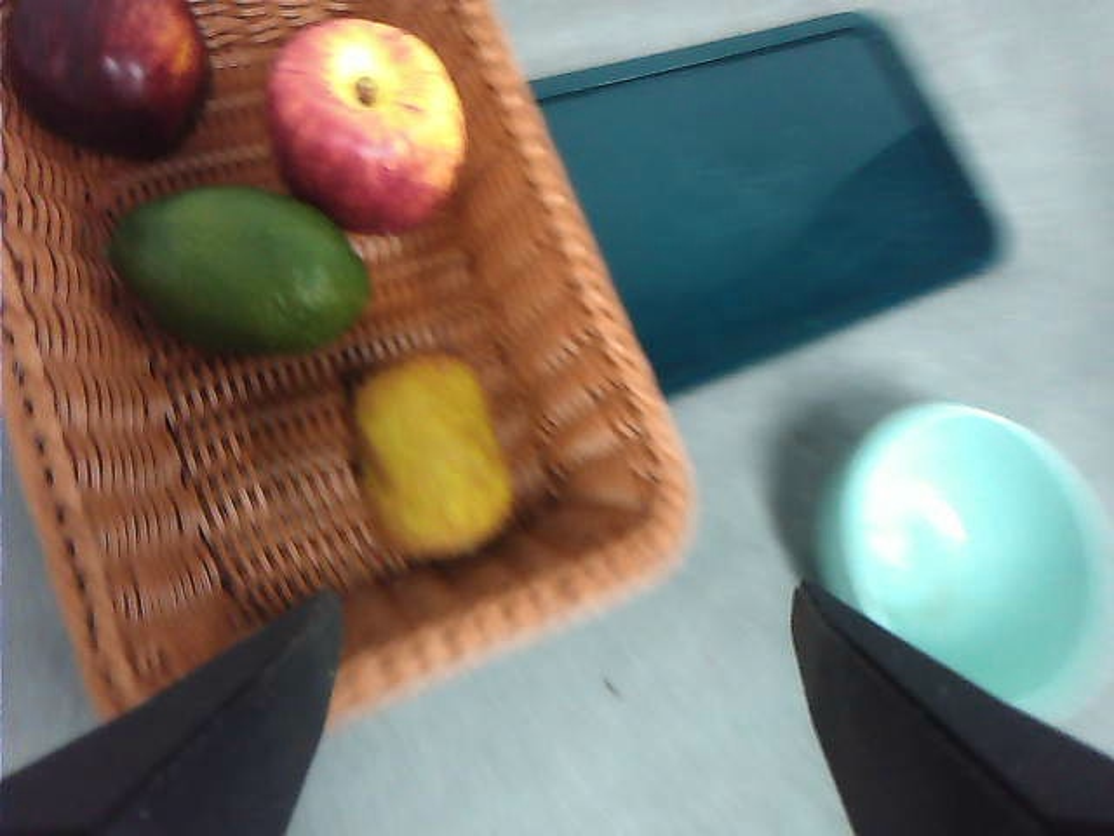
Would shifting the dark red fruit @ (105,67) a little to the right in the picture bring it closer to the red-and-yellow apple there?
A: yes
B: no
A: yes

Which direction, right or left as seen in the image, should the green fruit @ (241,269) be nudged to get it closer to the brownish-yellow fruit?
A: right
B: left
A: right

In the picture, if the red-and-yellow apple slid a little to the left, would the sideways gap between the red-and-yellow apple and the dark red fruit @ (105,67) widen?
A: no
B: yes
A: no

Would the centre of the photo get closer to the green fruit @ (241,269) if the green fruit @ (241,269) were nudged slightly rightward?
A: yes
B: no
A: yes

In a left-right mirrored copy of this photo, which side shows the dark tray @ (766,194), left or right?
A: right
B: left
B: left

